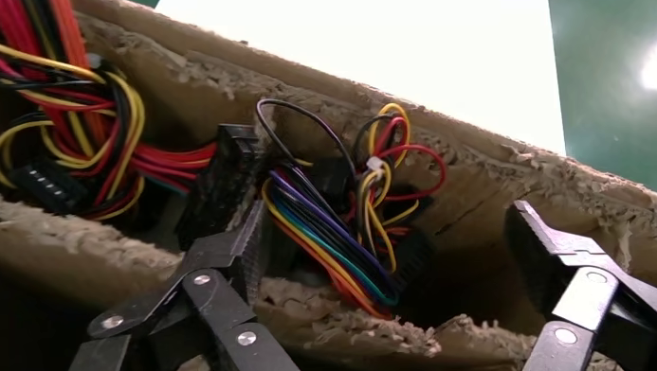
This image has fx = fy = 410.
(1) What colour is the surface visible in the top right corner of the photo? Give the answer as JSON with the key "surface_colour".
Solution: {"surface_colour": "green"}
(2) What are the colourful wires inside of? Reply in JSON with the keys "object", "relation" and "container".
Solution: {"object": "colourful wires", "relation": "in", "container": "brown cardboard compartments"}
(3) how far is the point at [109, 120] from the point at [329, 235] in real life
Measure in cm. Leave out the unit.
Solution: 9.9
(4) Order the point at [419, 181] and the point at [109, 120] by distance to the camera: which is closest?
Solution: point at [109, 120]
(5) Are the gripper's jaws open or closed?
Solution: The gripper's jaws are open.
